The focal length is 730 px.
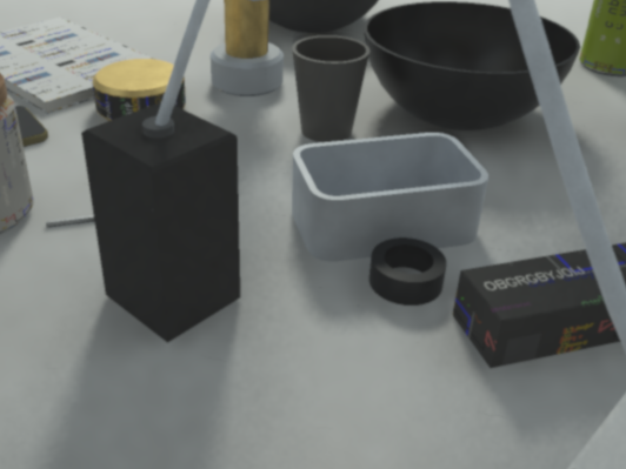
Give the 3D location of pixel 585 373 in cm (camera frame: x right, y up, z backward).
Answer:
(15.5, -7.9, -42.7)

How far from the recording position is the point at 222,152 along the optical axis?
1.304 ft

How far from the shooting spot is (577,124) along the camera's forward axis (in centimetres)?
70.0

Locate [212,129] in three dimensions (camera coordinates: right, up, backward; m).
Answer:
(-0.056, 0.058, -0.402)

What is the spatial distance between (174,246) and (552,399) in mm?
223

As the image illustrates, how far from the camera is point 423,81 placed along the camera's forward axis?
61.3 cm

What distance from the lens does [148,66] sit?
692 mm

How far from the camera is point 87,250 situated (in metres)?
0.50

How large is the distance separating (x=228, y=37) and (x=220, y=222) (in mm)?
347

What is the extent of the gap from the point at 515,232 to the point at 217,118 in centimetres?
29.7

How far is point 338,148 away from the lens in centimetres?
54.3

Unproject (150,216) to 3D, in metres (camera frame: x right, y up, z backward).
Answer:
(-0.086, 0.009, -0.383)

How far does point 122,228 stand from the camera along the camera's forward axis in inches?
16.12

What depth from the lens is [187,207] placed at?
394 mm

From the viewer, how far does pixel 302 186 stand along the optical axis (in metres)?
0.51
